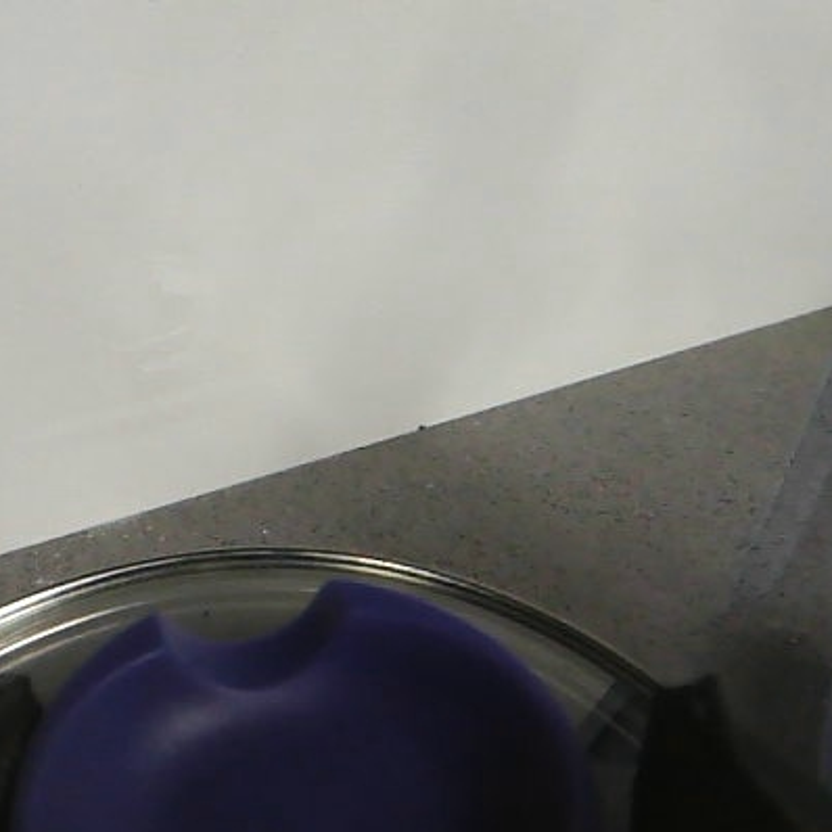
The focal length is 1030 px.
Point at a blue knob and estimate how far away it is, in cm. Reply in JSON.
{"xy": [310, 818], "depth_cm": 10.4}
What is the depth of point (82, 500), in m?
0.41
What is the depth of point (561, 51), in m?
0.43
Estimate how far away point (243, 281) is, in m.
0.40
